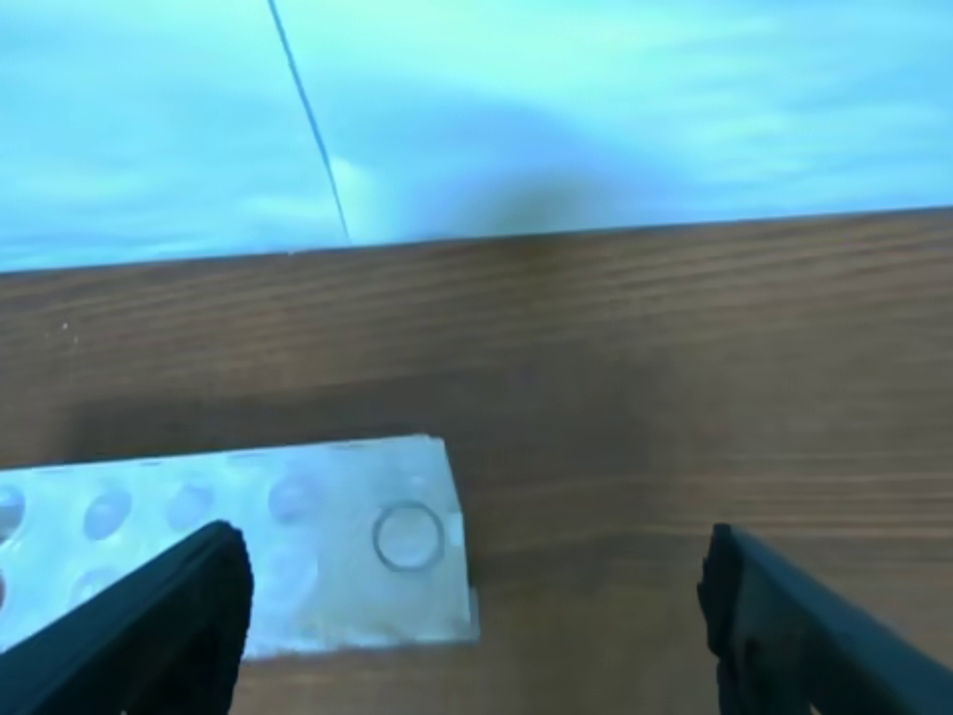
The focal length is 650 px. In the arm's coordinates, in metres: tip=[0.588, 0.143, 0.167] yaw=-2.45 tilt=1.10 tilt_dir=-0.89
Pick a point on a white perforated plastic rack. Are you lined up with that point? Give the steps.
White perforated plastic rack: at (342, 507)
Going straight down, the gripper lands at: (500, 657)
Offset right in the image ≈ -0.046 m
Offset up in the image ≈ 0.033 m
Image right, in the arm's axes = (cos(yaw), sin(yaw)) = (cos(-2.45), sin(-2.45)) = (-0.770, -0.638)
Image up, in the arm's axes = (-sin(yaw), cos(yaw)) = (0.638, -0.770)
Move = offset right * image right + offset up * image up = -0.046 * (-0.770, -0.638) + 0.033 * (0.638, -0.770) = (0.056, 0.004) m
New position = tip + move = (0.588, 0.143) + (0.056, 0.004) = (0.644, 0.147) m
Length of the move = sqrt(0.056^2 + 0.004^2) = 0.056 m
Lined up (within 0.02 m)? 0.056 >= 0.02, so no
